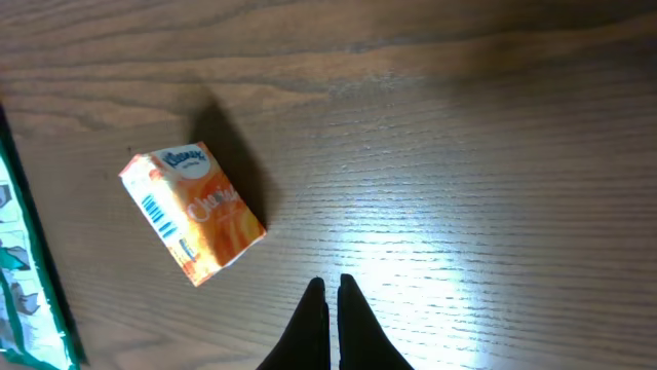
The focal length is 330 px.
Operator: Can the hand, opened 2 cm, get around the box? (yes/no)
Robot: No
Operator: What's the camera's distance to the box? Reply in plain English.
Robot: About 17.5 cm from the camera.
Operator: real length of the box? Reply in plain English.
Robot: Around 7.0 cm, longest side.
